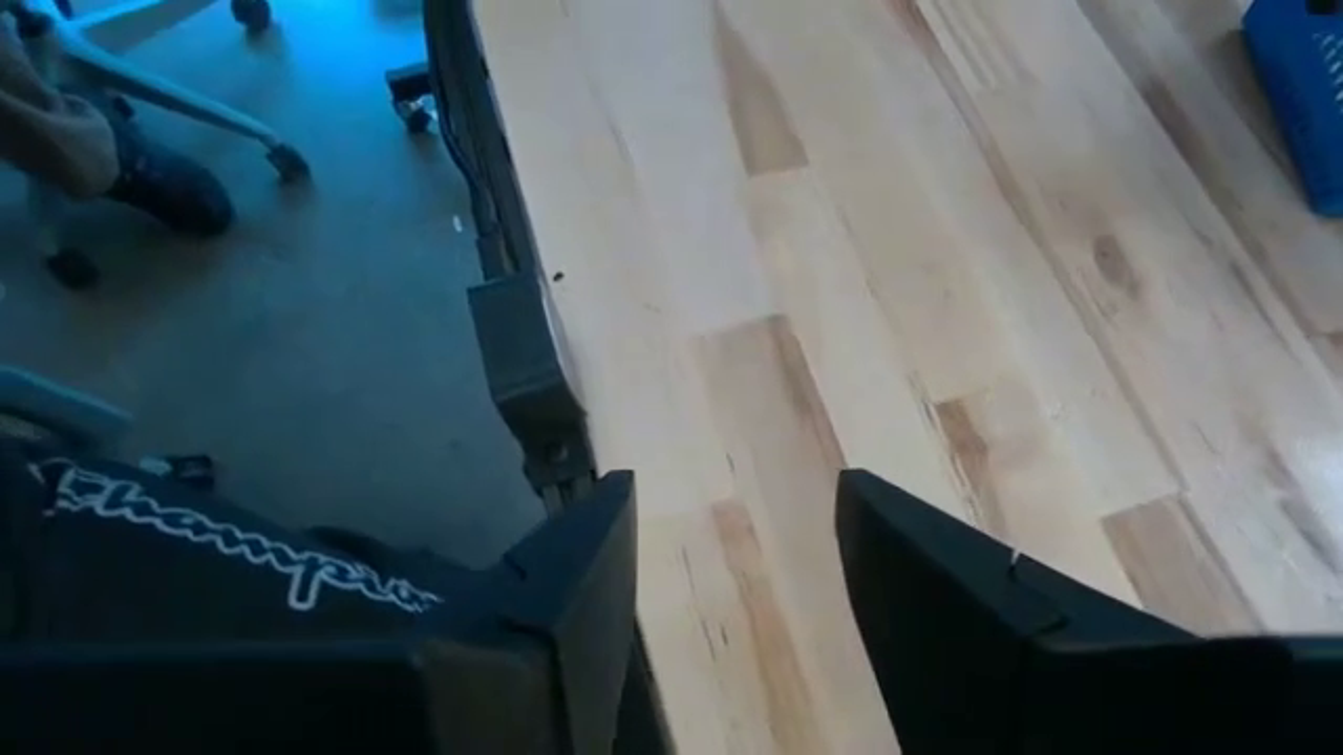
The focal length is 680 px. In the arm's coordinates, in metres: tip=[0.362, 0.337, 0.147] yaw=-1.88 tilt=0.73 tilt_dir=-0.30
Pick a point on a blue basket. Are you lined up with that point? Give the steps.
Blue basket: pixel (1293, 40)
Spot straight below the gripper: (717, 573)
Error right in the image ≈ 0.284 m
Error up in the image ≈ 0.250 m
Image right, in the arm's axes = (cos(yaw), sin(yaw)) = (cos(-1.88), sin(-1.88)) = (-0.304, -0.953)
Image up, in the arm's axes = (-sin(yaw), cos(yaw)) = (0.953, -0.304)
Move = error right × image right + error up × image up = 0.284 × (-0.304, -0.953) + 0.250 × (0.953, -0.304) = (0.152, -0.347) m
Target = tip + move = (0.362, 0.337) + (0.152, -0.347) = (0.514, -0.010) m
Length of the move = √(0.152² + (-0.347)²) = 0.379 m
Lined up (within 0.02 m)? 0.379 ≥ 0.02, so no
